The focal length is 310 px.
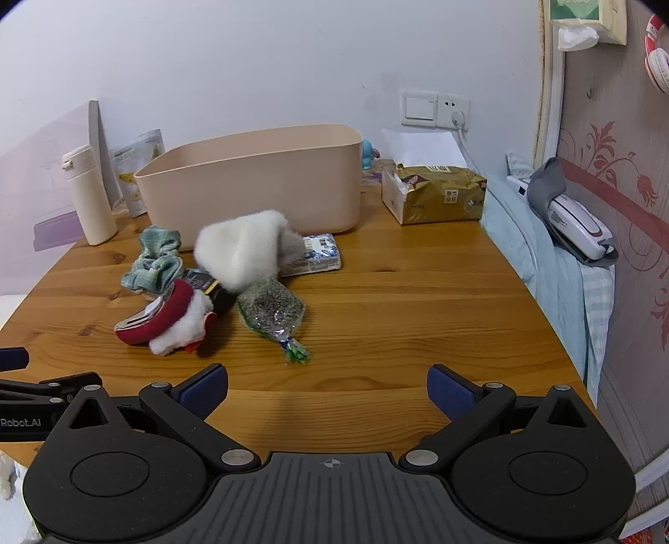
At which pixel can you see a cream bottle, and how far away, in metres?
(90,196), 0.386 metres

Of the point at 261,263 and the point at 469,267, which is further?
the point at 469,267

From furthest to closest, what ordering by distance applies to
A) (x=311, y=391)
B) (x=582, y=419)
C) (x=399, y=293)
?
(x=399, y=293) → (x=311, y=391) → (x=582, y=419)

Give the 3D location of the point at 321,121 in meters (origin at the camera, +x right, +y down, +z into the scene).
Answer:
(-0.022, -0.393, 0.635)

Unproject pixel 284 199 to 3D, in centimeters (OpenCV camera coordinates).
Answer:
(-5.2, -10.6, 33.7)

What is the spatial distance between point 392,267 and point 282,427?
20.5cm

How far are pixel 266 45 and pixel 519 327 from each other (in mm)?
708

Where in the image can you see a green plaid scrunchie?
(157,261)

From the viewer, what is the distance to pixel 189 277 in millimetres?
279

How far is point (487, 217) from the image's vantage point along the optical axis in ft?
1.378

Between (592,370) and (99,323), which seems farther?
(592,370)

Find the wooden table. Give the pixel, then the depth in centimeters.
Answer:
(418,301), 28.4 centimeters

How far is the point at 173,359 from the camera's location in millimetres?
239

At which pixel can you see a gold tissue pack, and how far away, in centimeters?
(435, 194), 37.8 centimeters

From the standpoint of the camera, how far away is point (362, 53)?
0.534 metres

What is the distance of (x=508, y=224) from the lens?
16.36 inches

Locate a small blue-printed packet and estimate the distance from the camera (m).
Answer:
(320, 253), 0.316 m

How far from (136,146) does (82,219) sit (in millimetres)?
173

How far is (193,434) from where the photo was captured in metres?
0.063

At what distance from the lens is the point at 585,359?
0.421 m

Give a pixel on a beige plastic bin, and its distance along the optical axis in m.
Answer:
(255, 184), 0.318 m

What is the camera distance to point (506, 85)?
1.804 ft

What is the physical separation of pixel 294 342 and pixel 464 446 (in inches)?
7.34
